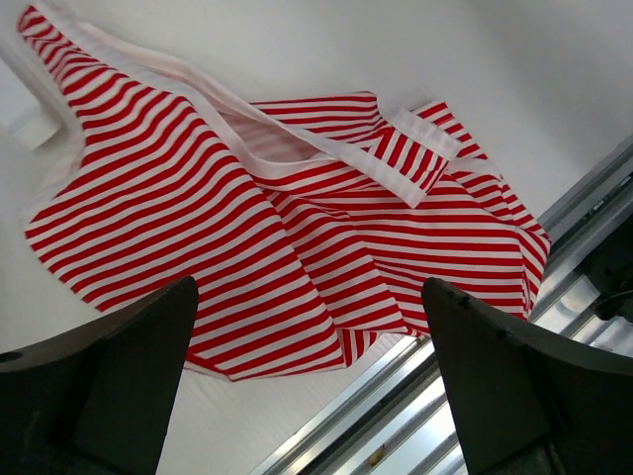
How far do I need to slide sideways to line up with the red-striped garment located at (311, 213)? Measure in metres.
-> Left 0.003 metres.
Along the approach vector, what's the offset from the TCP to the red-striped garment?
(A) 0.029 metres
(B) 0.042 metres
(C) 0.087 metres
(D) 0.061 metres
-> (C) 0.087 metres
